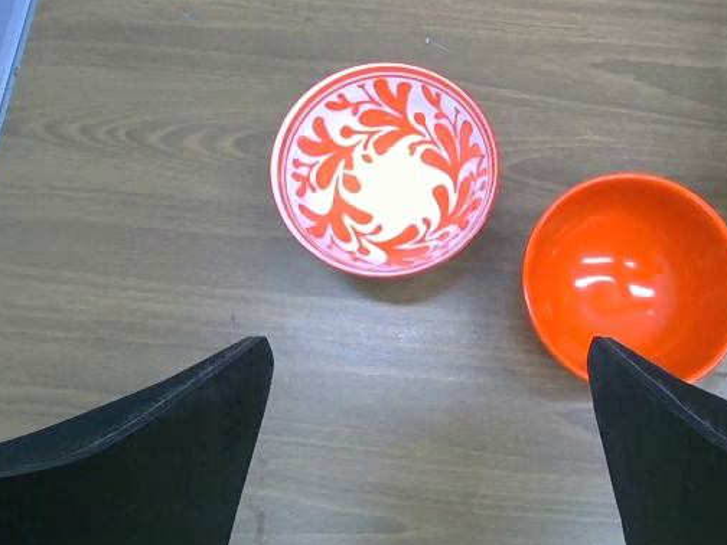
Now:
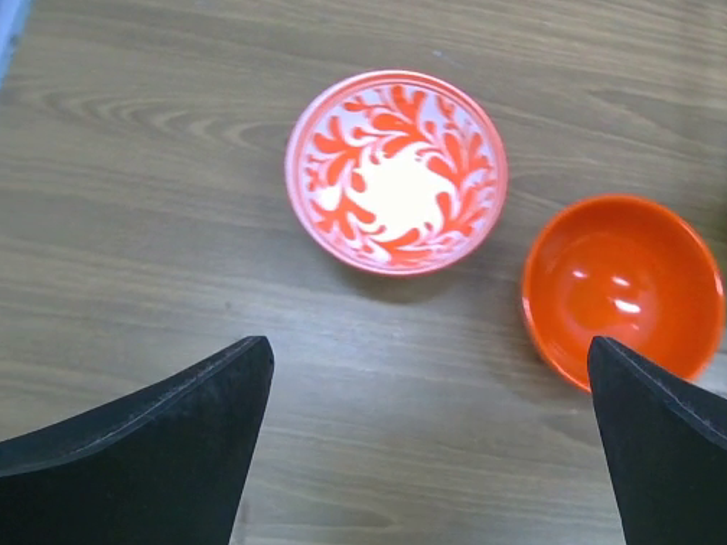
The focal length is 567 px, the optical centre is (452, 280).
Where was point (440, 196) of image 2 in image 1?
[437, 190]
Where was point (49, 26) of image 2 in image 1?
[45, 55]
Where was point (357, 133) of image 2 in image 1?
[345, 132]
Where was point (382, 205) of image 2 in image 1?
[378, 204]
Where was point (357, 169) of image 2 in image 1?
[348, 169]
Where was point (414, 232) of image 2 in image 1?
[412, 230]
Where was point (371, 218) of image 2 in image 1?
[367, 218]
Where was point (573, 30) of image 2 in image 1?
[570, 1]
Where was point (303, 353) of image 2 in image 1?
[309, 361]
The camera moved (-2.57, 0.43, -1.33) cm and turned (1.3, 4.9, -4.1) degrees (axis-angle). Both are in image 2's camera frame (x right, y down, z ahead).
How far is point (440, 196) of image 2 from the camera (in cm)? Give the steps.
Same point in image 1: (437, 190)
Lens distortion: small
With the camera's turn undone = (437, 190) rotated by (-1.3, -4.9, 4.1) degrees = (394, 200)
Disparity in x = 394 - 440 = -46 px
Pixels from centre = 394 - 452 = -58 px
Depth = (focal length * move right - pixels from centre * move ahead) / disparity = (567 * (-2.57) - (-58) * (-1.33)) / (-46) = (-1457.19 - 77.14) / (-46) = -1534.33 / (-46) = 33.4 cm
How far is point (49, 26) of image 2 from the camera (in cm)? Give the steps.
Same point in image 1: (45, 55)
Lens distortion: small
With the camera's turn undone = (45, 55) rotated by (-1.3, -4.9, 4.1) degrees = (-11, 23)
Disparity in x = -11 - 49 = -60 px
Pixels from centre = -11 - 452 = -463 px
Depth = (focal length * move right - pixels from centre * move ahead) / disparity = (567 * (-2.57) - (-463) * (-1.33)) / (-60) = (-1457.19 - 615.79) / (-60) = -2072.98 / (-60) = 34.5 cm
